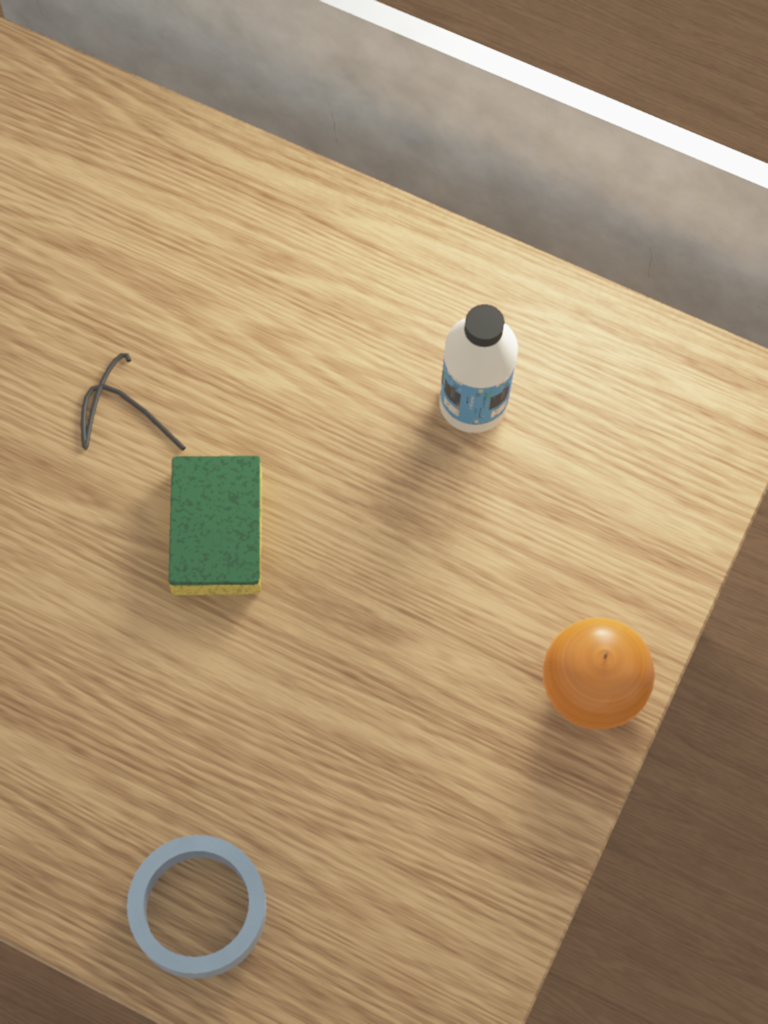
Input: Where along the depth axis is the bottle at pixel (478, 370), counting from the camera? Tell me briefly.
Output: Depth: 140 cm.
Input: Please verify whether the lens is less than 300 cm from pixel (137, 871). True or false?
Output: True
Input: Is distance camera to the sponge at pixel (215, 525) smaller than 97 cm? True or false?
Output: False
Input: Give me the range from the camera to pixel (475, 366). Answer in a sentence.
Output: It's 140 cm away.
